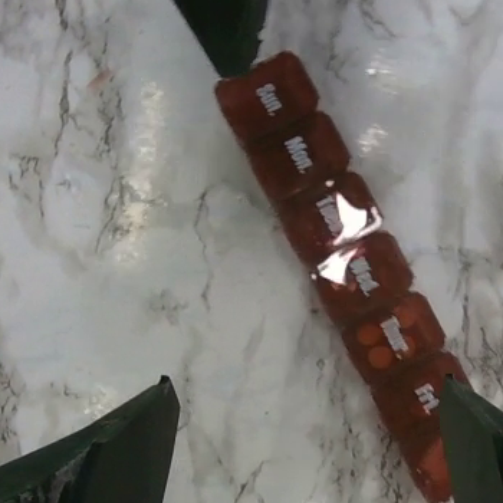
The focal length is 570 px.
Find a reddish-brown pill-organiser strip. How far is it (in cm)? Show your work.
Position in the image: (298, 153)
Edges: (321, 297), (403, 254)
Size in the image = √((403 − 321)² + (297 − 254)²) = 93 px
Actual size ≈ 3.9 cm
Distance from the camera = focal length × actual size ÷ size in the image = 570 × 3.9 ÷ 93 = 23.9 cm
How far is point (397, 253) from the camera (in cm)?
23.6
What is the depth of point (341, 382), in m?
0.256
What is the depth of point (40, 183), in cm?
24.8
